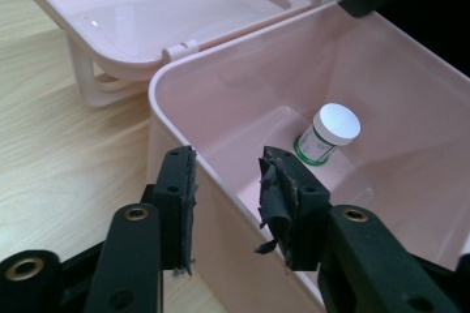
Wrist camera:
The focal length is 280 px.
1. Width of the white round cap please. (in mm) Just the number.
38
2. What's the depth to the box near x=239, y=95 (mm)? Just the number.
233
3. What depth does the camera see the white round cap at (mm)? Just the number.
253
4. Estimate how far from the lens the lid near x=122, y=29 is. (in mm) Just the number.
210
